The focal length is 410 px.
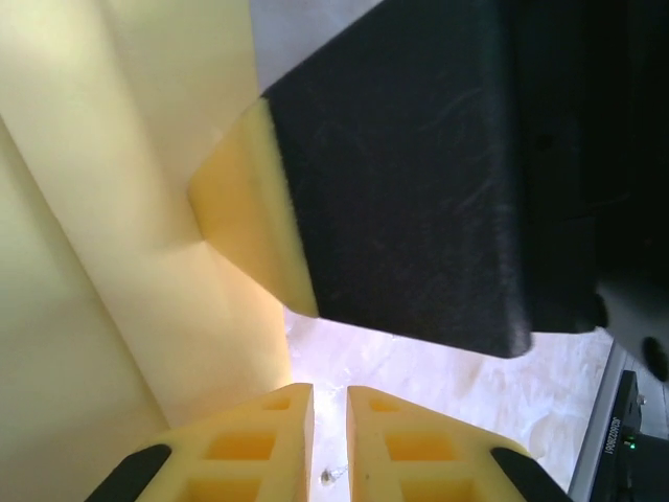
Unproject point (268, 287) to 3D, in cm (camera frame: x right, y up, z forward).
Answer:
(-1.0, -0.6, 7.3)

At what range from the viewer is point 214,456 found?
0.069 meters

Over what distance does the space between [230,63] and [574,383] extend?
324 millimetres

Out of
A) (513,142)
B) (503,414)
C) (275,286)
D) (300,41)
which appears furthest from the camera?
(503,414)

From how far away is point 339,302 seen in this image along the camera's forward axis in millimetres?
65

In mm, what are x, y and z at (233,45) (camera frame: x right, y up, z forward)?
(-23, 52, 102)

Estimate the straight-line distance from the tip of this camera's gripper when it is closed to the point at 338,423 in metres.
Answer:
0.036

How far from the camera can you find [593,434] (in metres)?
0.343

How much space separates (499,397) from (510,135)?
0.192m

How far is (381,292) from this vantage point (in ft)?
0.201

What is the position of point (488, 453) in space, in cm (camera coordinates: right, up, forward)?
(2.5, -3.0, 6.2)

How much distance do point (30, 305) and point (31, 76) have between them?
0.133 feet

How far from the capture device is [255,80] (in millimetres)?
107

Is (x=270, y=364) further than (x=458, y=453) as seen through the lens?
Yes

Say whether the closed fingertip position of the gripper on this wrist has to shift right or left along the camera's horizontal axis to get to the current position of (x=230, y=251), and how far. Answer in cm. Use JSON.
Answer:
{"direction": "left", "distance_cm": 2.0}

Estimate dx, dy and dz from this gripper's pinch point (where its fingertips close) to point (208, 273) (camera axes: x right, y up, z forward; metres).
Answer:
(-0.029, 0.030, 0.002)

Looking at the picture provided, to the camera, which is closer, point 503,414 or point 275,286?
point 275,286

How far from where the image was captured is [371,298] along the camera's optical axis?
0.205ft

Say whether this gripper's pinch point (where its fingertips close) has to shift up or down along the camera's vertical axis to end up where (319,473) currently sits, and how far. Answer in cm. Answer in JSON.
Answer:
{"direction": "down", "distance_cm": 2.9}

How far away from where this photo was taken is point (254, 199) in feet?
0.213

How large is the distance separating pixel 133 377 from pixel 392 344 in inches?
3.47

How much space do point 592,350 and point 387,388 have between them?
28.4 cm

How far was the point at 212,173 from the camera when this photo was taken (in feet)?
0.252

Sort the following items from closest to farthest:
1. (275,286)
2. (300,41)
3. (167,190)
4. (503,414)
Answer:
(275,286) < (167,190) < (300,41) < (503,414)

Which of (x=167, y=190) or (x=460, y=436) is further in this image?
(x=167, y=190)

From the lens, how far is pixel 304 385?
8.9cm

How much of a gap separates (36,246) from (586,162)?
0.087 metres
